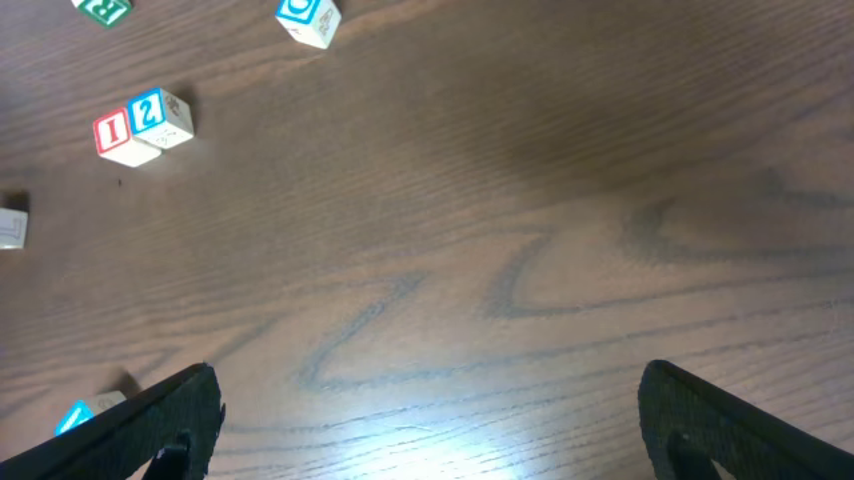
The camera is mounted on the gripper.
**How far ahead of the fingertips, in the direction they point, is the block @ [123, 148]? A rough figure will do.**
Around 0.24 meters.

**what move, relative to the hand itself, reaches the cube @ [162, 120]
A rough figure will do.**
0.19 meters left, then 0.02 meters up, then 0.24 meters forward.

**What lateral offset separates the block @ [123, 148] from the gripper's fingertips? A rough figure will do.**
0.22 meters left.

